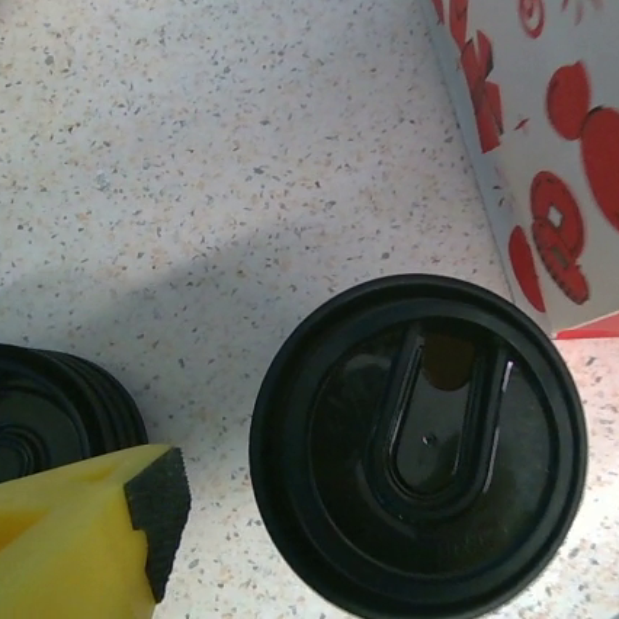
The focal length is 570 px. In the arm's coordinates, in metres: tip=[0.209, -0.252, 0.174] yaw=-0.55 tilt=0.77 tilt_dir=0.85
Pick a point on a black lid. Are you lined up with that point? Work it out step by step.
Black lid: at (417, 448)
Going straight down, the gripper lands at: (375, 464)
Gap right in the picture ≈ 0.010 m
Gap up in the picture ≈ 0.004 m
Picture right, in the arm's axes = (cos(yaw), sin(yaw)) = (cos(-0.55), sin(-0.55)) = (0.853, -0.523)
Picture up, in the arm's axes = (-sin(yaw), cos(yaw)) = (0.523, 0.853)
Move = gap right × picture right + gap up × picture up = 0.010 × (0.853, -0.523) + 0.004 × (0.523, 0.853) = (0.011, -0.002) m
New position = tip + move = (0.209, -0.252) + (0.011, -0.002) = (0.220, -0.254) m
Distance to move = √(0.011² + (-0.002)²) = 0.011 m
Lined up (within 0.02 m)? 0.011 < 0.02, so yes
